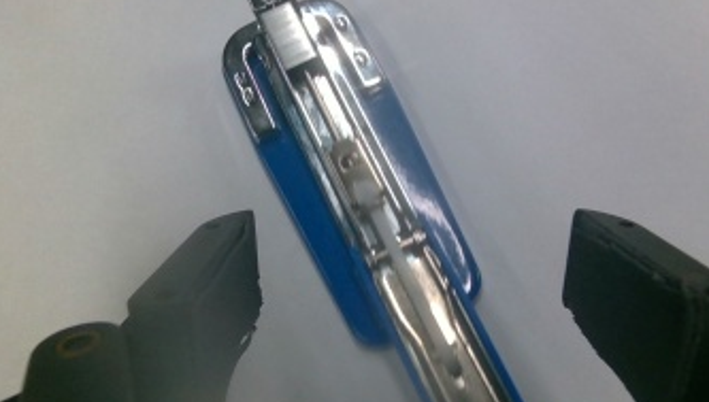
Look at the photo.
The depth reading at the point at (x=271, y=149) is 16.9 centimetres.
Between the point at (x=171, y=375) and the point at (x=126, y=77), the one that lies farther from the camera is the point at (x=126, y=77).
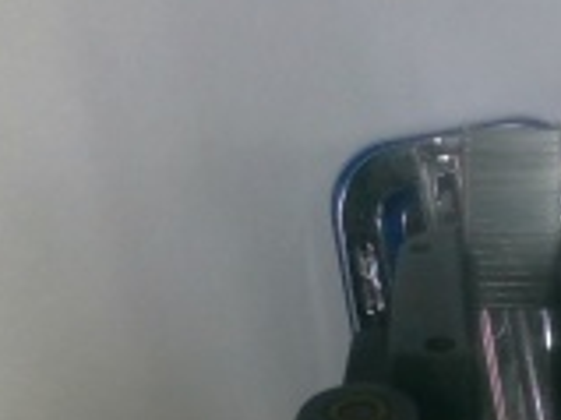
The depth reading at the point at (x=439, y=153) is 15.9 centimetres.
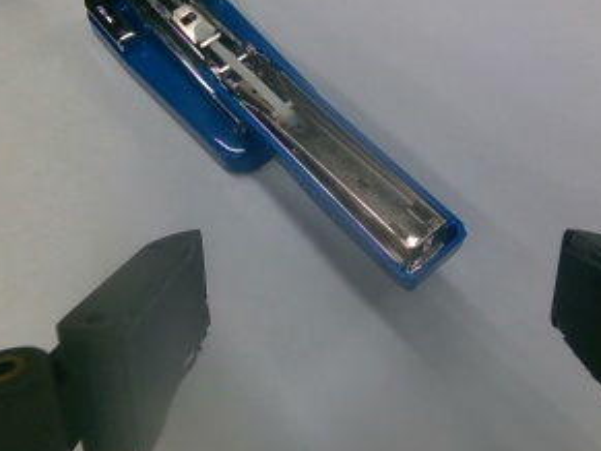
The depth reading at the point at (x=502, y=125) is 17.5 centimetres.
